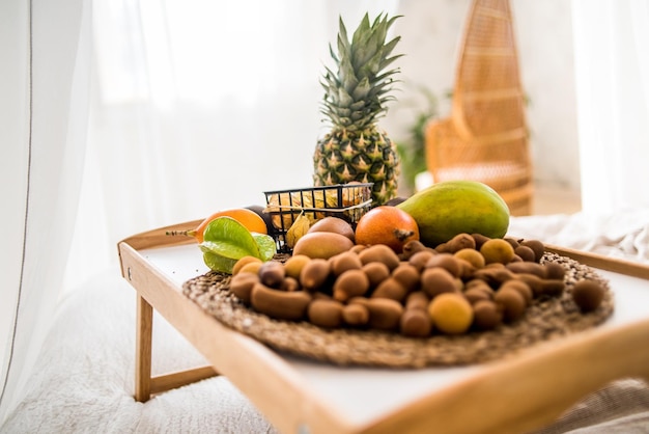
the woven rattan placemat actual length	35.5cm
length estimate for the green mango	12.1cm
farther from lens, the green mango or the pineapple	the pineapple
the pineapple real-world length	27.3cm
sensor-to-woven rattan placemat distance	77.4cm
